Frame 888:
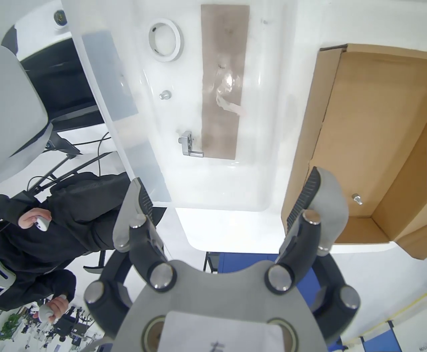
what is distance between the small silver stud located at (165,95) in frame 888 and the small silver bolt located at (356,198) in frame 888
About 40.0 cm, straight-line.
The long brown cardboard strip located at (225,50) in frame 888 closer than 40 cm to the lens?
Yes
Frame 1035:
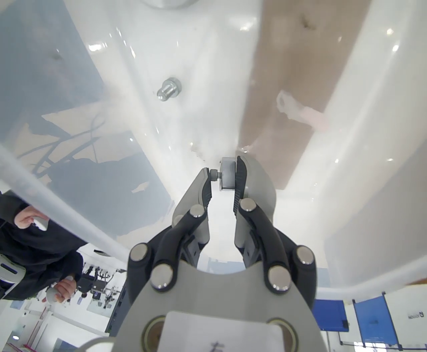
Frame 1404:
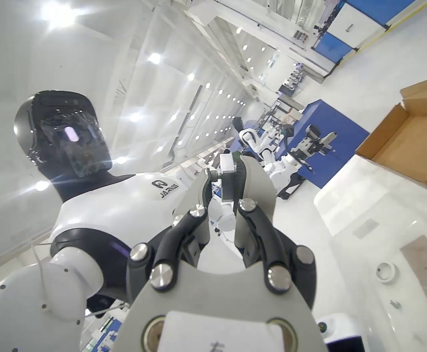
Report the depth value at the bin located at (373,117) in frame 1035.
Somewhere near 11.9 cm.
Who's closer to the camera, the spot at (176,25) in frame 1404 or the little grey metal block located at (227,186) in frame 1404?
Should be the little grey metal block located at (227,186) in frame 1404.
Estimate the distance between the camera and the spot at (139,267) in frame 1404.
6.5 cm, roughly.
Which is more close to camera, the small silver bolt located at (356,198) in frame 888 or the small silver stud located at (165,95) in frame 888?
The small silver stud, by the look of it.
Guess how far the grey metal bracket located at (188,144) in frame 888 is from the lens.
Looks like 27.1 cm.
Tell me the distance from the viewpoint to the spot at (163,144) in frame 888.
It's roughly 29.3 cm from the lens.
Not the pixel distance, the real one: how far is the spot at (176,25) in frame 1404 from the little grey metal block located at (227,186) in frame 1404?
That's roughly 482.1 cm.
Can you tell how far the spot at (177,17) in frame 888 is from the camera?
19.0 cm.
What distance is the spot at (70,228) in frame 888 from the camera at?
The camera is 72.1 cm from the spot at (70,228) in frame 888.
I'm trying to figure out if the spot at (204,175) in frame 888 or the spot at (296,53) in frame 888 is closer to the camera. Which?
The spot at (296,53) in frame 888 is closer.
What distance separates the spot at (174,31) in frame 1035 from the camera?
It's 9.4 cm away.
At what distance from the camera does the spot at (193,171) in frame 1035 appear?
About 18.5 cm.
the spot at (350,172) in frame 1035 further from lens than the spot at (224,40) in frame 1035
Yes
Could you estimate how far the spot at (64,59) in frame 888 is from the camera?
It's roughly 51.2 cm from the lens.
